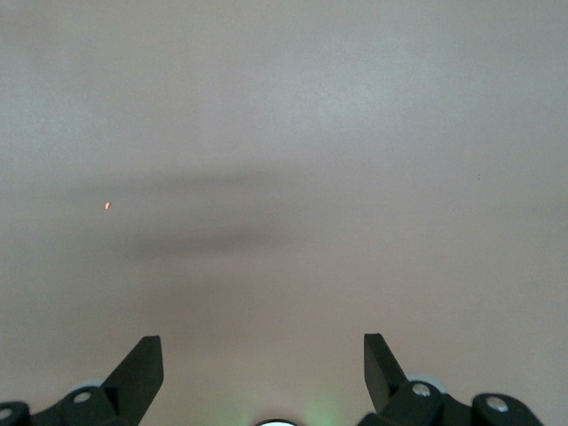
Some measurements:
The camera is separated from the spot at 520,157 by 0.583 m.
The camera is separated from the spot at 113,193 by 0.608 m.
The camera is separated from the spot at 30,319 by 0.666 m.
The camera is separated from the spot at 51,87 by 0.568 m.
